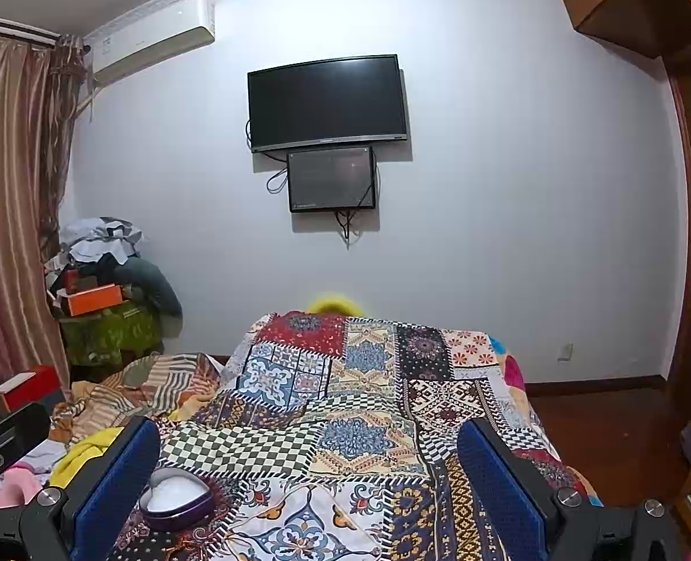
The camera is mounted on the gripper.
the spot at pixel x=38, y=329 observed depth: 134 cm.
depth reading for the spot at pixel x=531, y=247: 156 cm.
camera-to-spot at pixel x=370, y=505 distance: 38 cm.
the spot at pixel x=531, y=276 camera range: 159 cm.
camera-to-spot at pixel x=359, y=289 distance: 172 cm.
depth at the spot at pixel x=156, y=291: 168 cm.
the spot at pixel x=555, y=336 distance to camera: 162 cm.
